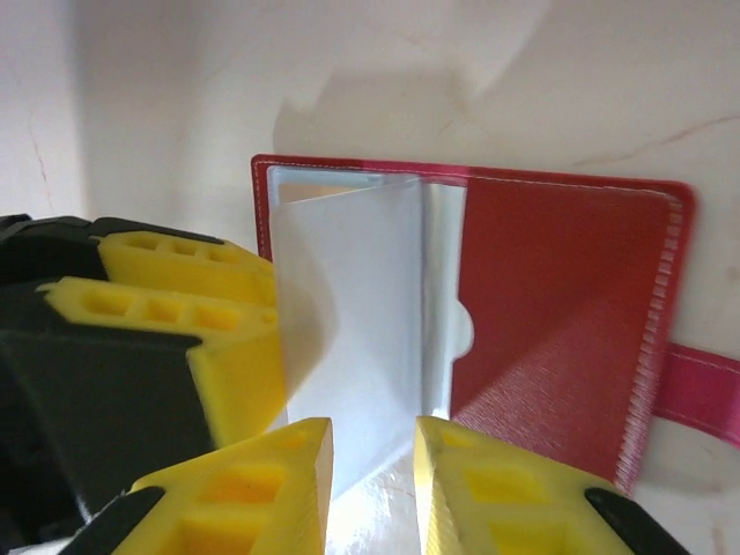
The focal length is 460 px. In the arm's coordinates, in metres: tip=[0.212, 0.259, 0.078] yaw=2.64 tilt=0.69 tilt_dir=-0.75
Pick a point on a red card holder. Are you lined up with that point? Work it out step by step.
Red card holder: at (571, 259)
Going straight down, the gripper lands at: (496, 340)
Gap right in the picture ≈ 0.018 m
Gap up in the picture ≈ 0.029 m
Picture right, in the arm's axes = (cos(yaw), sin(yaw)) = (cos(2.64), sin(2.64)) = (-0.877, 0.481)
Picture up, in the arm's axes = (-sin(yaw), cos(yaw)) = (-0.481, -0.877)
Move = gap right · picture right + gap up · picture up = 0.018 · (-0.877, 0.481) + 0.029 · (-0.481, -0.877) = (-0.030, -0.017) m
New position = tip + move = (0.212, 0.259) + (-0.030, -0.017) = (0.182, 0.242) m
Distance to move = √((-0.030)² + (-0.017)²) = 0.034 m
Lined up (within 0.02 m)? 0.034 ≥ 0.02, so no
